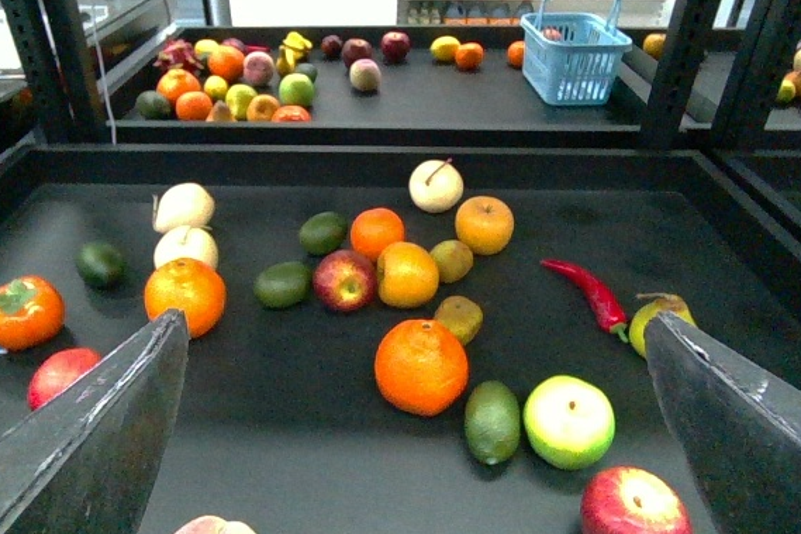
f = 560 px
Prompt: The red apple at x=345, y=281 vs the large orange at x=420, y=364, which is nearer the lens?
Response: the large orange

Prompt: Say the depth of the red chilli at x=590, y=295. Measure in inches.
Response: ~29 inches

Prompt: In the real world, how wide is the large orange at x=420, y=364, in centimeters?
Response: ~10 centimeters

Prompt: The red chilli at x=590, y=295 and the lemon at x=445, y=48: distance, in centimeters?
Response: ~115 centimeters

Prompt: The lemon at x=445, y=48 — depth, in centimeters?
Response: ~172 centimeters

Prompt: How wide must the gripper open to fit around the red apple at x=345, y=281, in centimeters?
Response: ~8 centimeters

